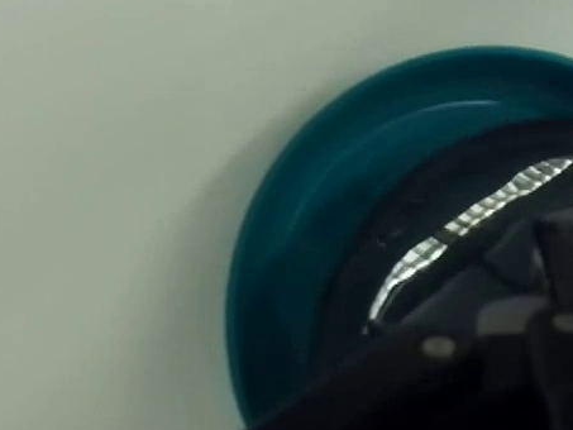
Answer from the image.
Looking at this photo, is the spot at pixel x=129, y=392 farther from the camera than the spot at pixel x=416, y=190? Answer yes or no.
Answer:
yes
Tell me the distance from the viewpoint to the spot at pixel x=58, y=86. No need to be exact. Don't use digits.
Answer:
twenty-three centimetres
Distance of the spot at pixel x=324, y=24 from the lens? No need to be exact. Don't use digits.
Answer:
twenty-two centimetres
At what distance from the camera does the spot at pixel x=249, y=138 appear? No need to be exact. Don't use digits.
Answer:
twenty-two centimetres
